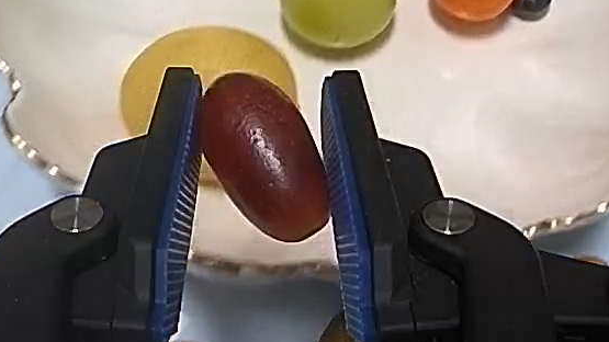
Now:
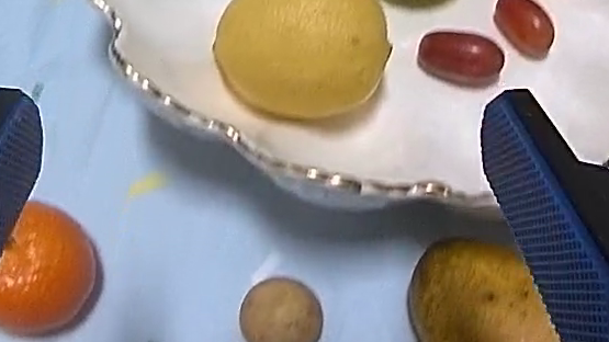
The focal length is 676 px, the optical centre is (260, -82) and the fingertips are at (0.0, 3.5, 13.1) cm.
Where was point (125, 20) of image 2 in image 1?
[26, 80]
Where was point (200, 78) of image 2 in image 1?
[104, 136]
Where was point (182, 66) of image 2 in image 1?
[86, 124]
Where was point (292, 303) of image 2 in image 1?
out of view
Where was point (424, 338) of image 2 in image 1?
out of view
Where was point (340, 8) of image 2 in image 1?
[241, 67]
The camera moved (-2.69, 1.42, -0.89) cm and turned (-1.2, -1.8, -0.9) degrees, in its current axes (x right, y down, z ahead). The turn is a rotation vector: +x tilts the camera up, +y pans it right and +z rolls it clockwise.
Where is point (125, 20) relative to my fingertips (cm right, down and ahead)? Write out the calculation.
In image 1: (26, 80)
Lens distortion: too large to triangulate
Depth by eye ~ 23.0 cm
Right of the camera ~ -4.7 cm
Down from the camera ~ 3.6 cm
From the fingertips = (right, down, depth) - fingertips = (-4.7, 3.6, 23.0) - (0.0, 3.5, 13.1) = (-4.7, 0.1, 9.9) cm
If I closed now, would that point be between the fingertips? no
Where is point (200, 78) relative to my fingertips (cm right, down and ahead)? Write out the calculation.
In image 1: (104, 136)
Lens distortion: too large to triangulate
Depth by eye ~ 23.8 cm
Right of the camera ~ -2.2 cm
Down from the camera ~ 5.8 cm
From the fingertips = (right, down, depth) - fingertips = (-2.2, 5.8, 23.8) - (0.0, 3.5, 13.1) = (-2.2, 2.3, 10.7) cm
If I closed now, would that point be between the fingertips? no
